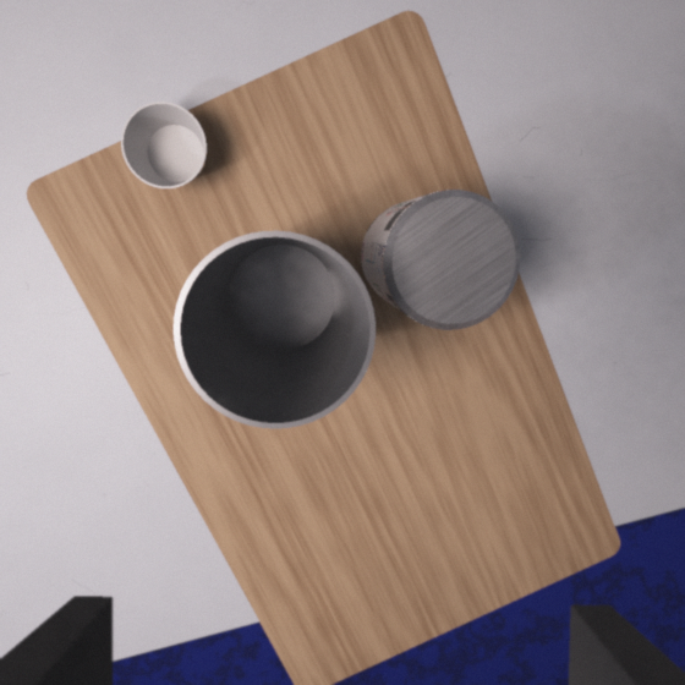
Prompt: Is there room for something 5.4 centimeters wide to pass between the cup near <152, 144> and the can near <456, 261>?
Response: yes

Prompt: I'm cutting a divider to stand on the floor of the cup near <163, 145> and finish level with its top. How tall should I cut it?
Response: 3.5 centimeters

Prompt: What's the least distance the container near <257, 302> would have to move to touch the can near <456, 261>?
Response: 1.5 centimeters

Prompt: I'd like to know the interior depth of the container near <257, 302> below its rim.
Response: 14.8 centimeters

